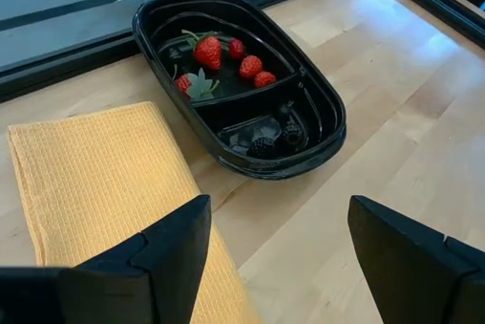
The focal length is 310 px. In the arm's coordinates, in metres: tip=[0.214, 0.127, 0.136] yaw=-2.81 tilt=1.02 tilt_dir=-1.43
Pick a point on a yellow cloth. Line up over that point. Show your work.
Yellow cloth: pixel (99, 190)
Going straight down, the gripper lands at: (208, 289)
Gap right in the picture ≈ -0.082 m
Gap up in the picture ≈ 0.058 m
Picture right, in the arm's axes = (cos(yaw), sin(yaw)) = (cos(-2.81), sin(-2.81)) = (-0.946, -0.326)
Picture up, in the arm's axes = (-sin(yaw), cos(yaw)) = (0.326, -0.946)
Move = gap right · picture right + gap up · picture up = -0.082 · (-0.946, -0.326) + 0.058 · (0.326, -0.946) = (0.096, -0.028) m
New position = tip + move = (0.214, 0.127) + (0.096, -0.028) = (0.310, 0.099) m
Distance to move = √(0.096² + (-0.028)²) = 0.100 m
Lined up already (within 0.02 m)? 0.100 ≥ 0.02, so no
